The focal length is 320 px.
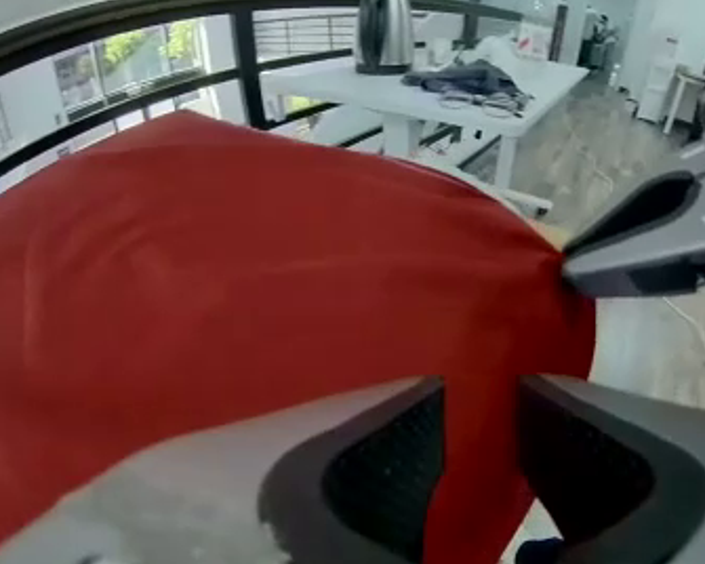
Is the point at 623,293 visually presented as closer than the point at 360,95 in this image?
Yes

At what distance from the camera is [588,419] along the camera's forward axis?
71 mm

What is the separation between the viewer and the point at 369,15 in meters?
0.567

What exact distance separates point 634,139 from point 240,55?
3.265 m

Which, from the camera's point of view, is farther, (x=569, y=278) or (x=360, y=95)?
(x=360, y=95)

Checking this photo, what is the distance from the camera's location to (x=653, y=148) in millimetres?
1841

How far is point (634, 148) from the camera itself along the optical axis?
1.875 m

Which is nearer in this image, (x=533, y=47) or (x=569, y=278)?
(x=569, y=278)

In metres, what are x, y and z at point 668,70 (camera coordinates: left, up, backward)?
(-3.350, 2.314, -1.811)

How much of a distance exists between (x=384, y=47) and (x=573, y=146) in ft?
7.501

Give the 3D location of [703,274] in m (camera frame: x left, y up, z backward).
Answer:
(-0.148, -0.005, -0.083)

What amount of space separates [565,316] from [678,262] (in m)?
0.077

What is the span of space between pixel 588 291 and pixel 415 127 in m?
0.599

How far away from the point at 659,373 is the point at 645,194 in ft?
3.783

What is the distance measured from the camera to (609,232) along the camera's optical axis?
143 mm

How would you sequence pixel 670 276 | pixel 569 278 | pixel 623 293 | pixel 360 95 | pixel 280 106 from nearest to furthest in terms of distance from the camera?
1. pixel 670 276
2. pixel 623 293
3. pixel 569 278
4. pixel 360 95
5. pixel 280 106

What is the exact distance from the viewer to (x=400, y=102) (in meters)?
0.487

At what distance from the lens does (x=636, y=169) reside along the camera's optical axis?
1654 millimetres

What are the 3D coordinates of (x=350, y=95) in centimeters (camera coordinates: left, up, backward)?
(2.3, 34.2, -54.4)

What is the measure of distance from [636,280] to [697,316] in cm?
143.2

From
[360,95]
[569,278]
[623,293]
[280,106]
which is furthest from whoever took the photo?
[280,106]

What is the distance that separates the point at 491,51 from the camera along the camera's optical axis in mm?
540

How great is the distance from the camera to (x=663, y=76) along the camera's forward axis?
1.890 m
